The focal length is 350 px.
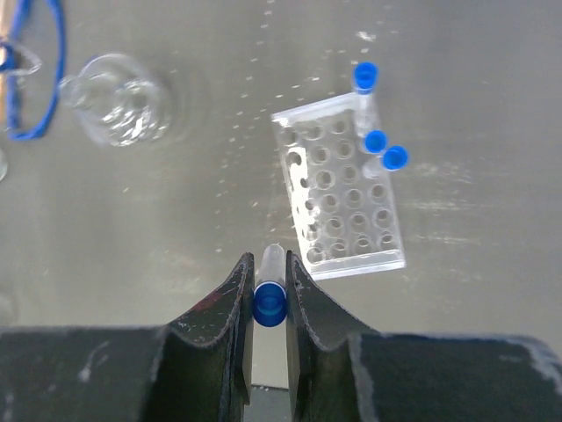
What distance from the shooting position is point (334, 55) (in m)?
0.277

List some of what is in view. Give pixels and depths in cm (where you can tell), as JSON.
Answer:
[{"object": "table", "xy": [492, 317], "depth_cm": 27.8}, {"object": "blue-capped tube", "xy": [270, 303], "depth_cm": 12.0}, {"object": "clear tube rack", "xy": [342, 202]}]

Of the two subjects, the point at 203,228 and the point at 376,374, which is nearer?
the point at 376,374

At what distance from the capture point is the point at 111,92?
0.257 metres

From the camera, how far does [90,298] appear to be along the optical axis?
1.202 ft

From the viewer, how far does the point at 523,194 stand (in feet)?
0.853

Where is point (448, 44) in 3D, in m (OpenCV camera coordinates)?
(0.127, -0.128, 0.258)

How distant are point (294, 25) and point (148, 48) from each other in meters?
0.136

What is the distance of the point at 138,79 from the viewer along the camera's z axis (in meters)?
0.269

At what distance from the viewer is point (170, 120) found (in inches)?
12.44

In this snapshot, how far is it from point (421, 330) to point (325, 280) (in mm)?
92

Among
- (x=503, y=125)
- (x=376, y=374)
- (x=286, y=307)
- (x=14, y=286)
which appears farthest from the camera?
(x=14, y=286)

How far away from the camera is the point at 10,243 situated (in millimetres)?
381

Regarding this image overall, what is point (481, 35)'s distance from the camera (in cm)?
25.2

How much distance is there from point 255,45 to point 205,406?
29.4cm

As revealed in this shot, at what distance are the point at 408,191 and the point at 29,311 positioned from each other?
427 mm

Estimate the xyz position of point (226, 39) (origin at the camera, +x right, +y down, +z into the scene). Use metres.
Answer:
(-0.047, -0.151, 0.295)

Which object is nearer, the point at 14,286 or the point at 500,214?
the point at 500,214
